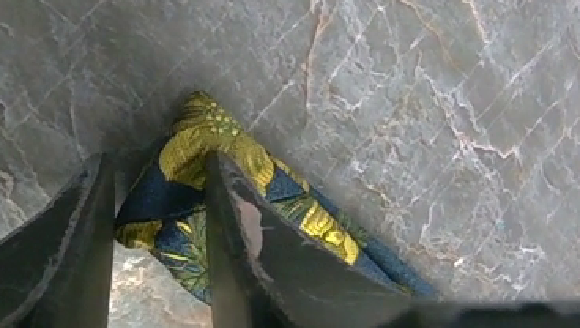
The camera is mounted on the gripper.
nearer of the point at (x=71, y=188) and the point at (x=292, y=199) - The point at (x=71, y=188).
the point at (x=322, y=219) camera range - 18.3 centimeters.
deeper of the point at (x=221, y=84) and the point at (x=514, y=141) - The point at (x=514, y=141).
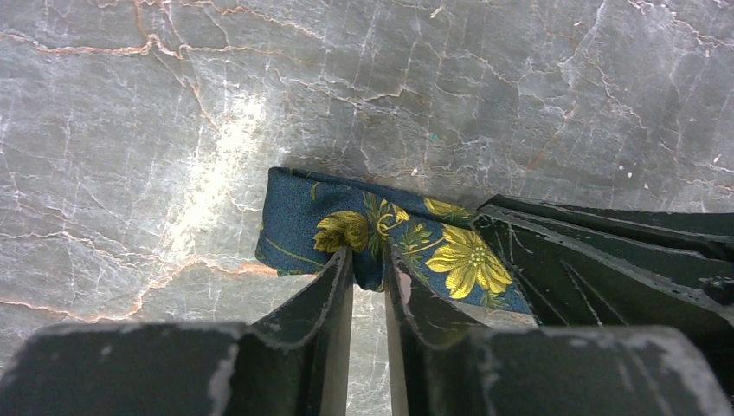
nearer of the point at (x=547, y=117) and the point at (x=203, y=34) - The point at (x=203, y=34).
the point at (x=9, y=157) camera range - 15.1 centimeters.
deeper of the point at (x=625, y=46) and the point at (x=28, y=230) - The point at (x=625, y=46).
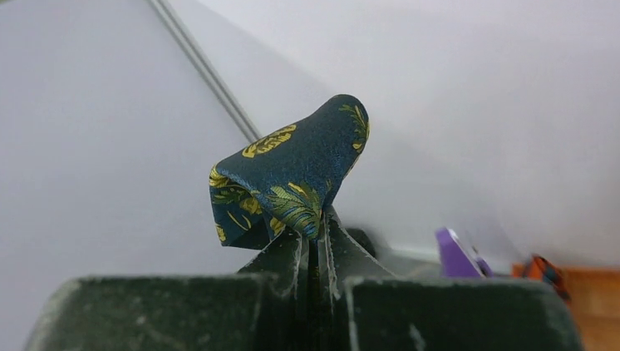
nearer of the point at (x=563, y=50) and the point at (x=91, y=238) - The point at (x=563, y=50).
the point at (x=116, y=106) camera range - 78.6 centimeters.
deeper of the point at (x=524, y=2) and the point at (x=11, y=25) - The point at (x=11, y=25).
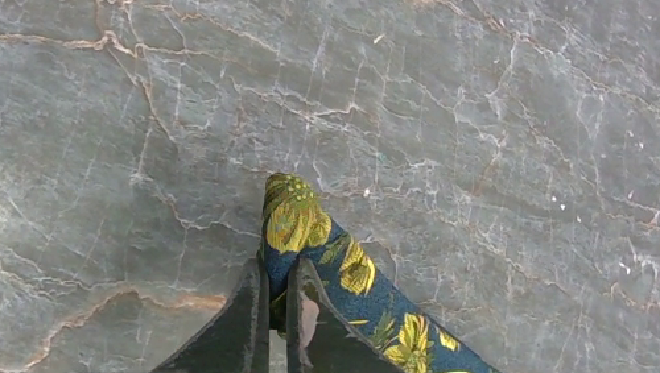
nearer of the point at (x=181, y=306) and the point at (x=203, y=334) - The point at (x=203, y=334).
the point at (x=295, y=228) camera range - 15.8 centimeters.
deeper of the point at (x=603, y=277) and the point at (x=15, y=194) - The point at (x=603, y=277).
